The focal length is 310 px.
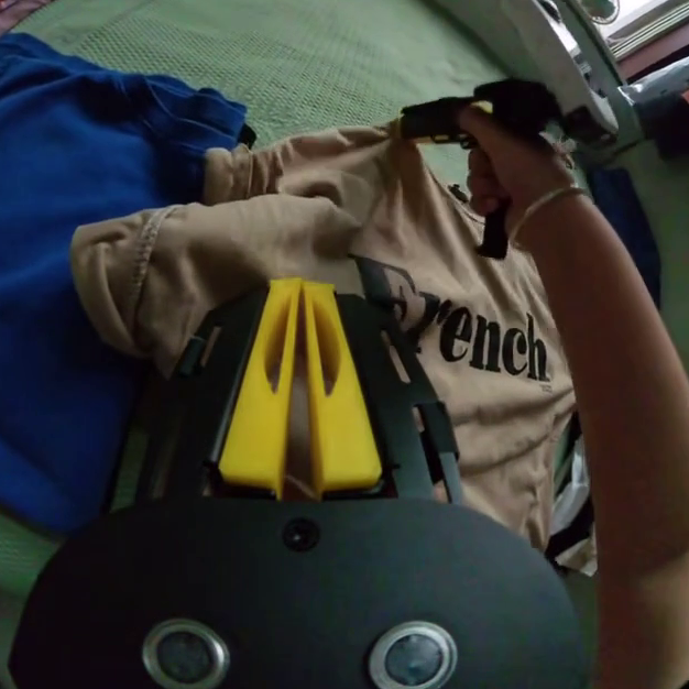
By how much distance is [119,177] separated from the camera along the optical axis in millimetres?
166

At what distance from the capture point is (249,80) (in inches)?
10.51

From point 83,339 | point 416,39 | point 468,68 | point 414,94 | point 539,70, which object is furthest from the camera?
point 539,70

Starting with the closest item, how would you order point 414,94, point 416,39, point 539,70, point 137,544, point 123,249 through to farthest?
point 137,544
point 123,249
point 414,94
point 416,39
point 539,70

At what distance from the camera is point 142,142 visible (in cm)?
17.6

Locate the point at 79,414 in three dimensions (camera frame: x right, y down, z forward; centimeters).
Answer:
(-17.1, 5.3, 15.4)

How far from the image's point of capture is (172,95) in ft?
0.574

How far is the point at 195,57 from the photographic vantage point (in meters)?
0.234

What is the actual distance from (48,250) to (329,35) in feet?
1.791

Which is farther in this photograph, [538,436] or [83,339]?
[538,436]

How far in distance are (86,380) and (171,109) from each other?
22.1 centimetres

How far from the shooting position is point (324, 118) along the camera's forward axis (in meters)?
0.317

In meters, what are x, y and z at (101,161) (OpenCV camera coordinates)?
(-0.180, -0.132, 0.156)

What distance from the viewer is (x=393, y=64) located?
16.91 inches

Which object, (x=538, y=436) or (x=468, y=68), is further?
(x=468, y=68)

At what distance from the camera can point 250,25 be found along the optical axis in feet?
0.910

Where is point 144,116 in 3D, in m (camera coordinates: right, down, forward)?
(-0.160, -0.182, 0.170)

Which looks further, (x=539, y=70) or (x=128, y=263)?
(x=539, y=70)

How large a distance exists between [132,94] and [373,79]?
0.393 m

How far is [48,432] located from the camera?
0.141 meters

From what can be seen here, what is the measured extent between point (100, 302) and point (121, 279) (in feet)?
0.058

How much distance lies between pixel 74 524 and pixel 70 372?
4.40 inches

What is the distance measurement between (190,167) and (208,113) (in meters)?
0.050
